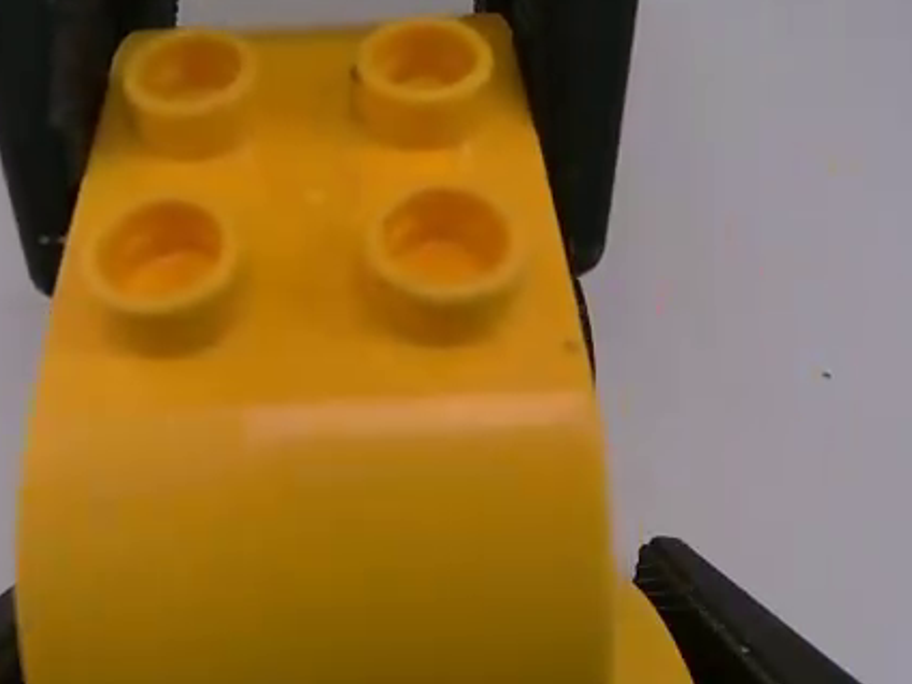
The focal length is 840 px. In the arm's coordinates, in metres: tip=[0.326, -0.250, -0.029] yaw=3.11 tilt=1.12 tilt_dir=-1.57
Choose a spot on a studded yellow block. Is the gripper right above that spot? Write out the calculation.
Studded yellow block: pixel (306, 388)
Where the gripper would land: (369, 592)
Error right in the picture ≈ 0.001 m
Error up in the picture ≈ -0.006 m (measured in the arm's xy plane; from this camera angle, the point appears above the landing spot)
Picture right, in the arm's axes = (cos(yaw), sin(yaw)) = (cos(3.11), sin(3.11)) = (-1.000, 0.032)
Picture up, in the arm's axes = (-sin(yaw), cos(yaw)) = (-0.032, -1.000)
Move = error right × picture right + error up × picture up = 0.001 × (-1.000, 0.032) + (-0.006) × (-0.032, -1.000) = (-0.001, 0.006) m
Goal = tip + move = (0.326, -0.250) + (-0.001, 0.006) = (0.325, -0.244) m
Distance to move = √((-0.001)² + 0.006²) = 0.006 m
Lined up (within 0.02 m)? 0.006 < 0.02, so yes
